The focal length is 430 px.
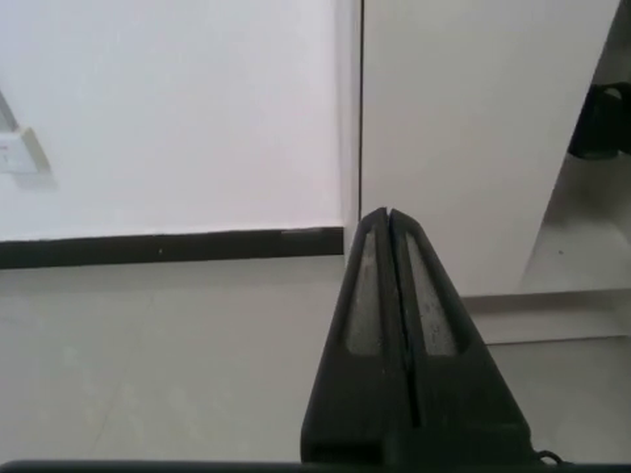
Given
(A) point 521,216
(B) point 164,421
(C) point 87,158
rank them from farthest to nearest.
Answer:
(C) point 87,158 → (B) point 164,421 → (A) point 521,216

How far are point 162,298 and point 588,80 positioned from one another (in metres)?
0.737

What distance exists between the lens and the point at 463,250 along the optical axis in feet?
1.830

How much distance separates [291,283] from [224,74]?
38.0 cm

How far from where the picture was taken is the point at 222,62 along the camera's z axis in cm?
66.6

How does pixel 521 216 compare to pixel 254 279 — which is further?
pixel 254 279

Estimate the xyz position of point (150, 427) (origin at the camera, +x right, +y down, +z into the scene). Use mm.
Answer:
(-236, 276, 629)

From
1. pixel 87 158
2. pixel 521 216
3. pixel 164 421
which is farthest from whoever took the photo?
pixel 87 158

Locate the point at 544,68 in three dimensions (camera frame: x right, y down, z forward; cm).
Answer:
(23.2, -17.0, 41.3)

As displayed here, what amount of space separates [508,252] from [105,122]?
0.653 meters

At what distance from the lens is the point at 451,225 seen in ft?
1.742

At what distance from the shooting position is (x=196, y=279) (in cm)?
83.8

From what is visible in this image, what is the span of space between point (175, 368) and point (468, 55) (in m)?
0.613

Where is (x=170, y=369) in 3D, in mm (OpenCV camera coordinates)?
(-230, 213, 698)

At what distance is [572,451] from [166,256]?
0.767 metres

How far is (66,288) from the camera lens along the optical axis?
2.744 feet

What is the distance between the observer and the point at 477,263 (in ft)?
1.881

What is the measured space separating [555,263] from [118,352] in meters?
0.725

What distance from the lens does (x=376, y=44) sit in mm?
399

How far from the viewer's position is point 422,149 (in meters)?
0.467

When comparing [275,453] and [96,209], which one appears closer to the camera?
[275,453]

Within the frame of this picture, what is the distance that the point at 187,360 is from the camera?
0.710 metres
